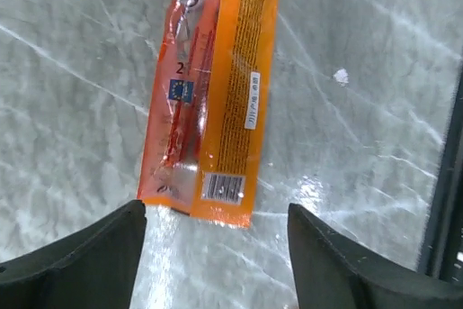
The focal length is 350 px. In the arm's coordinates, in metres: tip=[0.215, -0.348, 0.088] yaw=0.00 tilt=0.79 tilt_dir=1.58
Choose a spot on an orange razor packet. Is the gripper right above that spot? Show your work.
Orange razor packet: pixel (204, 140)
Where the gripper would land: (221, 188)
Offset right in the picture ≈ -0.010 m
Offset up in the picture ≈ 0.029 m
Picture right, in the arm's axes = (cos(yaw), sin(yaw)) = (cos(0.00), sin(0.00)) = (1.000, 0.000)
Picture up, in the arm's axes = (-sin(yaw), cos(yaw)) = (0.000, 1.000)
Move = offset right · picture right + offset up · picture up = -0.010 · (1.000, 0.000) + 0.029 · (0.000, 1.000) = (-0.010, 0.029) m
Goal = tip + move = (0.215, -0.348) + (-0.010, 0.029) = (0.205, -0.319) m
Length of the move = √((-0.010)² + 0.029²) = 0.031 m
Lined up (within 0.02 m)? 0.031 ≥ 0.02, so no
